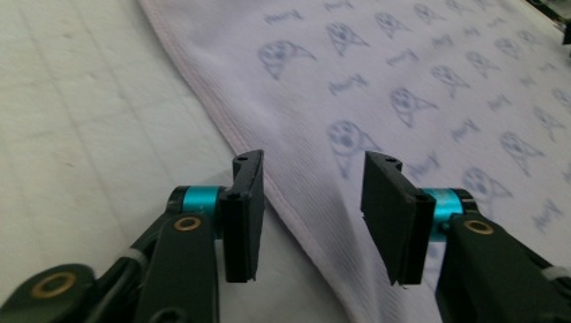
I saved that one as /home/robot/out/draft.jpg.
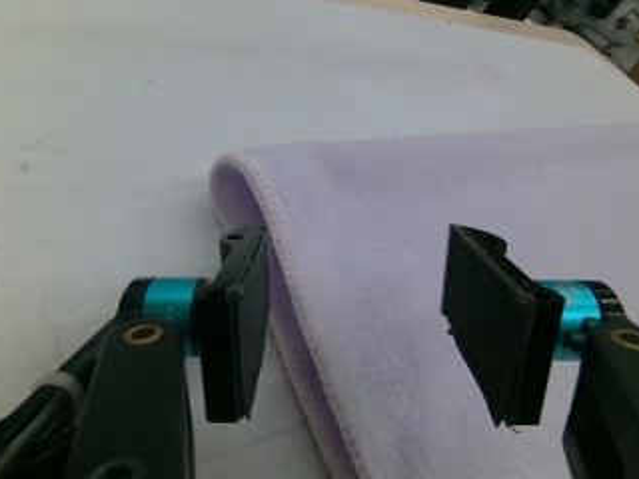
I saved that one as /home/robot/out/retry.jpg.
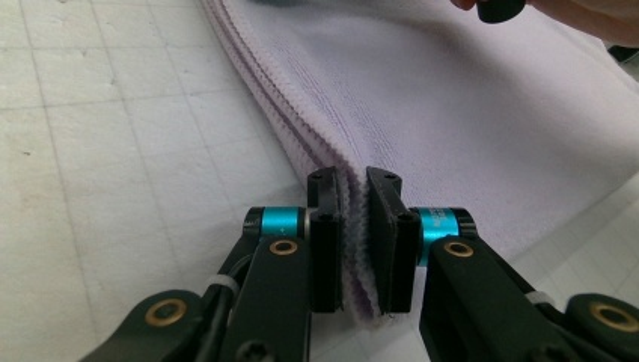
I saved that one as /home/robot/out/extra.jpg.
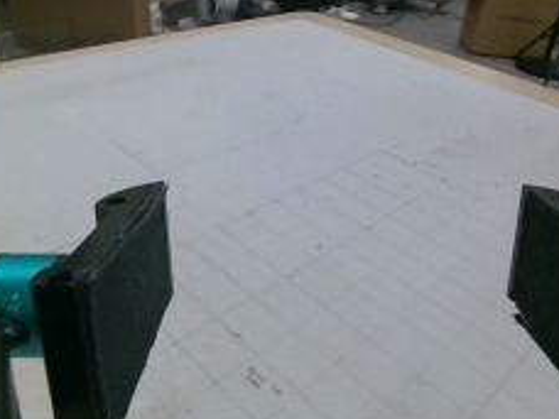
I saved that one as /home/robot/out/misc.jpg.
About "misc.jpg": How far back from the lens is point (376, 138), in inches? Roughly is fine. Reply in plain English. In camera coordinates, point (376, 138) has a depth of 14 inches.
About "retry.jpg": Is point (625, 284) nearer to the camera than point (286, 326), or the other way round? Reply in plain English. In the comparison between point (286, 326) and point (625, 284), the closer to the camera is point (286, 326).
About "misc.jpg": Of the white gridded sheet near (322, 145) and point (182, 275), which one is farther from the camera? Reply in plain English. From the camera's viewpoint, the farther of point (182, 275) and the white gridded sheet near (322, 145) is the white gridded sheet near (322, 145).
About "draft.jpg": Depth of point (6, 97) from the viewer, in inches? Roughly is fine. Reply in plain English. Relative to the camera, point (6, 97) sits at a depth of 4 inches.
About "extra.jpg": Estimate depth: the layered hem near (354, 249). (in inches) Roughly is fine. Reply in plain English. The depth at the layered hem near (354, 249) is 4 inches.
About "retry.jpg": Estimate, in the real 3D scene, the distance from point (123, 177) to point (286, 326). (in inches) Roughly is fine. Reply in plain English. Point (123, 177) and point (286, 326) are 3 inches apart.
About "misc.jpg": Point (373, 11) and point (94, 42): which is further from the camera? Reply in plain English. Between point (94, 42) and point (373, 11), the one that lies farther from the camera is point (373, 11).
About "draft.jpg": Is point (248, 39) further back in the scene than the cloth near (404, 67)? No
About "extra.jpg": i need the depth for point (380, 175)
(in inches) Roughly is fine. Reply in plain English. Point (380, 175) lies at roughly 4 inches from the camera.
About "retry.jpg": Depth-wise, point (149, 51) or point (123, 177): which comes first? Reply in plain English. Checking point (149, 51) against point (123, 177), the one with less depth is point (123, 177).
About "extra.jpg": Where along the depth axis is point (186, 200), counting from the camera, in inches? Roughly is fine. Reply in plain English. The camera is separated from point (186, 200) by 4 inches.
